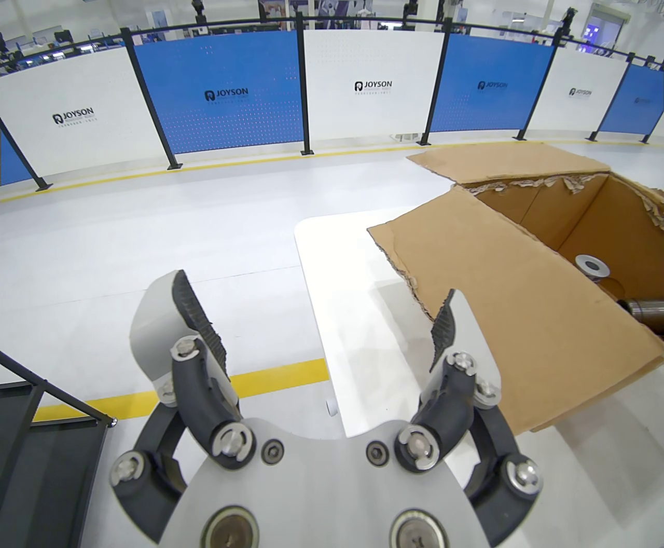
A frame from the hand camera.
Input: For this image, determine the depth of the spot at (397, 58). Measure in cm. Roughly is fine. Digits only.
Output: 230
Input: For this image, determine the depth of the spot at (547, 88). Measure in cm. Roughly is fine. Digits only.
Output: 270
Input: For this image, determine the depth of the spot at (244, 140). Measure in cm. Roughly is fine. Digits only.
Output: 256
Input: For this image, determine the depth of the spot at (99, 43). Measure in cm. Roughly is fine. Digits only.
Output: 183
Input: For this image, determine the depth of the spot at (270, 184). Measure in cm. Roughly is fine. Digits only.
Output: 221
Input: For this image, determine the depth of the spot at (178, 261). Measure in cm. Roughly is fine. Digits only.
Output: 148
